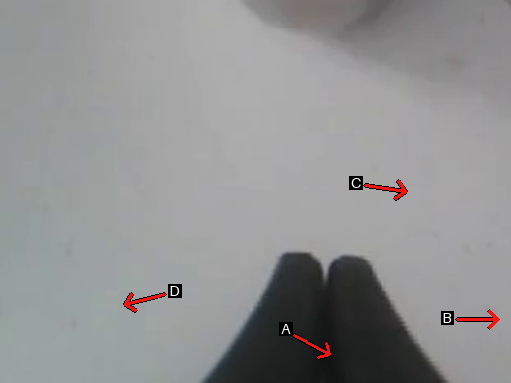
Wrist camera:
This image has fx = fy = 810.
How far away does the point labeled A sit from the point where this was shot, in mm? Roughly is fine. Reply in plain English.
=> The picture puts the point labeled A at a depth of 98 millimetres.
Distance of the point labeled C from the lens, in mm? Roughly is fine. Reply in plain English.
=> From where the picture was taken, the point labeled C is about 259 millimetres away.
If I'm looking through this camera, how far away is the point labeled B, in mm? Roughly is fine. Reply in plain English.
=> The point labeled B has a depth from the camera of 247 millimetres.
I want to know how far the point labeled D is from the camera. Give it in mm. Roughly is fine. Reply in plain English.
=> In camera coordinates, the point labeled D has a depth of 262 millimetres.
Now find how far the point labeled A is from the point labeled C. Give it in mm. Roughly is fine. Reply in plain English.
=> distance from the point labeled C to the point labeled A is roughly 167 millimetres
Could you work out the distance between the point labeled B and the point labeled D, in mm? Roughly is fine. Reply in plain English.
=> The direct distance between the point labeled B and the point labeled D works out to 115 millimetres.
